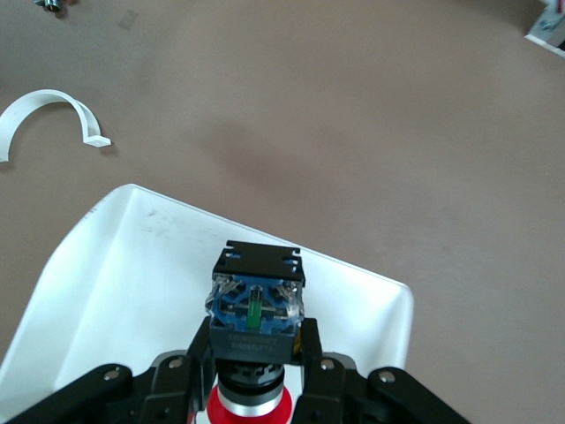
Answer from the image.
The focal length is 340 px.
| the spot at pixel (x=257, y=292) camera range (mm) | 130 |
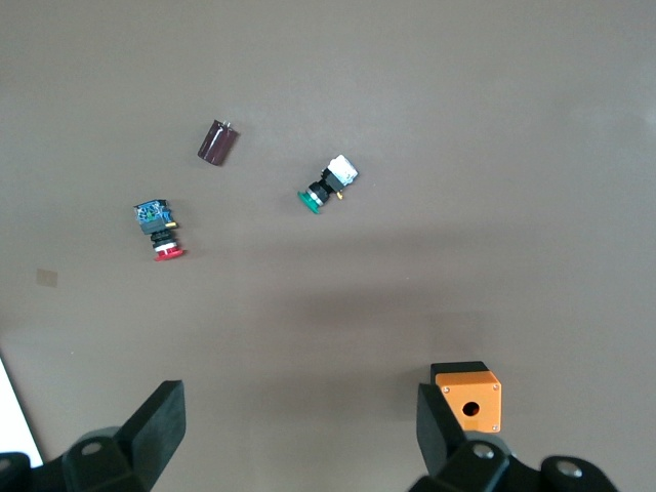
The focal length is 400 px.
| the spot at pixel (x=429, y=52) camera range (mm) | 496 |
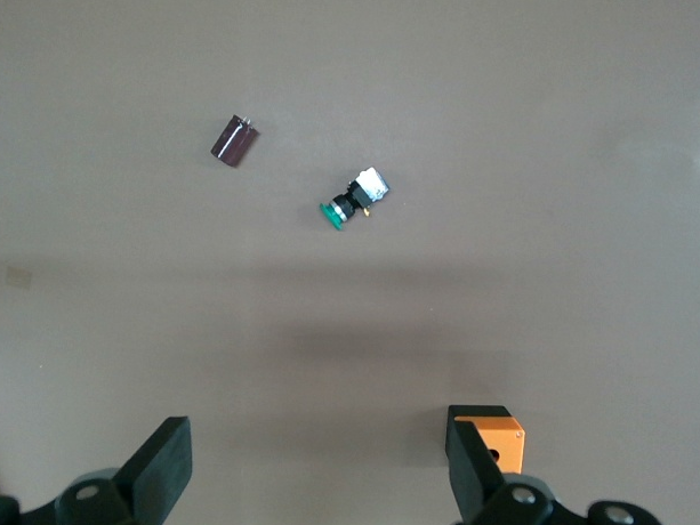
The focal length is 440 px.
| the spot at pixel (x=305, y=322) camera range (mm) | 555 |
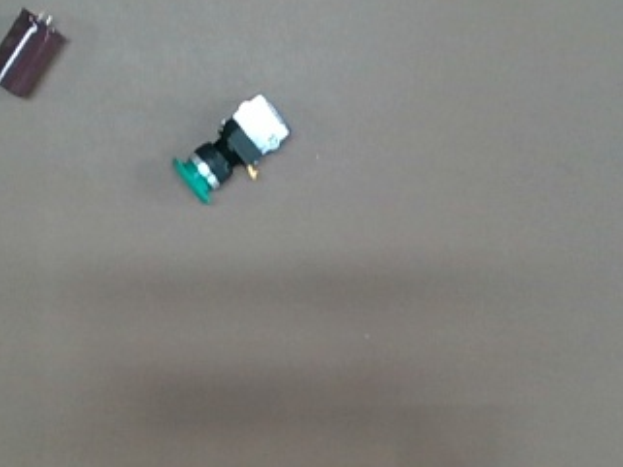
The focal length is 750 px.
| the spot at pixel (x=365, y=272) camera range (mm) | 551 |
